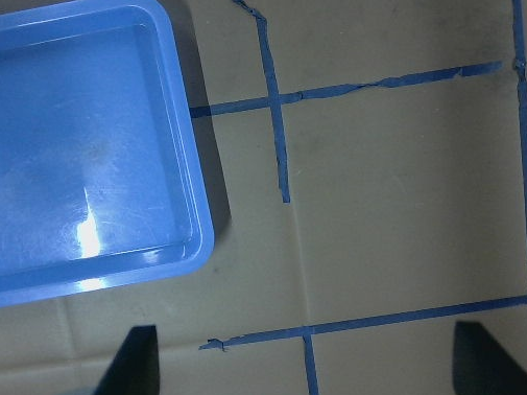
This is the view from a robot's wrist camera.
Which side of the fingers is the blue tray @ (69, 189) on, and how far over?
left: 210 mm
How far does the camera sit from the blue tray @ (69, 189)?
478 mm
